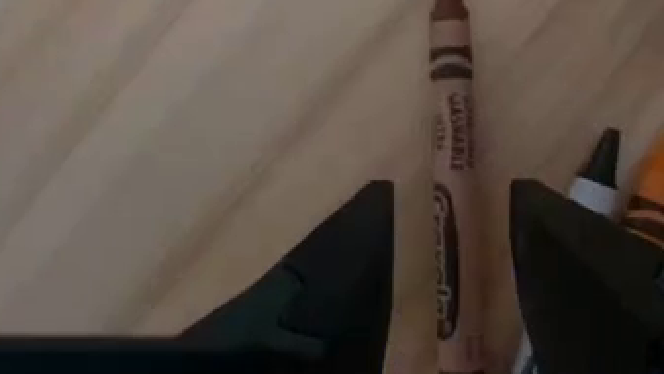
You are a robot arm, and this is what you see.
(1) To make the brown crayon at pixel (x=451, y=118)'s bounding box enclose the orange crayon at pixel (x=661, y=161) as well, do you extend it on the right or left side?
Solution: right
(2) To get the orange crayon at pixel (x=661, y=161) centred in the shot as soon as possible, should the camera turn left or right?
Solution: right
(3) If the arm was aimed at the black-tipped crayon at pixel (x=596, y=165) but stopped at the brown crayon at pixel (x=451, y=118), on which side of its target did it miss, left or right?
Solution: left
